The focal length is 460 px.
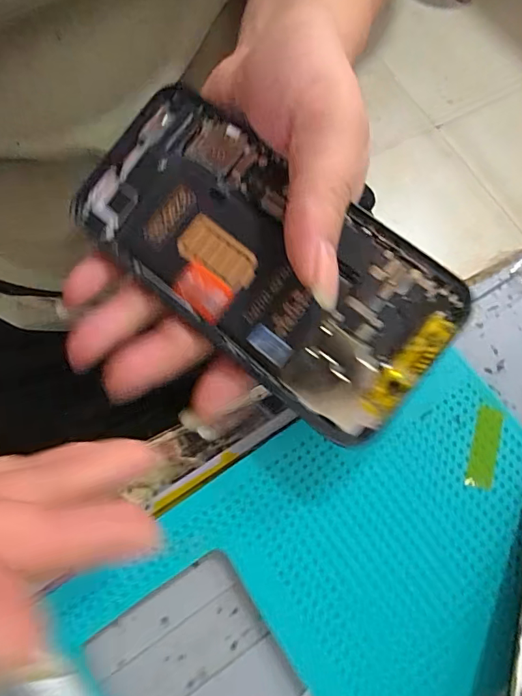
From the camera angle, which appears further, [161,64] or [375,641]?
[161,64]

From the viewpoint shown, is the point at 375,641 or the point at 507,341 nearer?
the point at 375,641

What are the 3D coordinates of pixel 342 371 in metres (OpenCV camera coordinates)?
(0.029, 0.008, 0.162)

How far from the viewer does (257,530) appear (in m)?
0.174

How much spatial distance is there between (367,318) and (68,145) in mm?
216

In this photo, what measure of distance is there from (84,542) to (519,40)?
1775 mm

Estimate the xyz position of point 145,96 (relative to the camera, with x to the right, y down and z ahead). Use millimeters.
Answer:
(-70, -152, 270)

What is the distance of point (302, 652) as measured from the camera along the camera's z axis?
163 mm

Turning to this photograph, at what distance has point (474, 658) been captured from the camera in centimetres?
16.3

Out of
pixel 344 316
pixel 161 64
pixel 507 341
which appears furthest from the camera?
pixel 161 64

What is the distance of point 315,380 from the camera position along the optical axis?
16.3 centimetres

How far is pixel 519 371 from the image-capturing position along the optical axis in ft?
0.637

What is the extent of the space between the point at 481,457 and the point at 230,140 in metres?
0.158

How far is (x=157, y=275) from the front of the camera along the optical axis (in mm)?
175

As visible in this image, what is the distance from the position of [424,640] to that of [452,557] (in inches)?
1.16

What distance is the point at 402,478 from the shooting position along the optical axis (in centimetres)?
17.9

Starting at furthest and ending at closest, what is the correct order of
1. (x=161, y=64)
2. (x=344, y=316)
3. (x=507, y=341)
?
1. (x=161, y=64)
2. (x=507, y=341)
3. (x=344, y=316)

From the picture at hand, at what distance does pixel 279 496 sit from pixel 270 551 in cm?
1.9

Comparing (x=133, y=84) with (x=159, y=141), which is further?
(x=133, y=84)

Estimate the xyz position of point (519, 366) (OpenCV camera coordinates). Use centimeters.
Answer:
(11.0, 0.8, 19.5)

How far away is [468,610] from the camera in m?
0.168

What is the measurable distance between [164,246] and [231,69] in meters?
0.082

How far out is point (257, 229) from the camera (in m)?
0.169
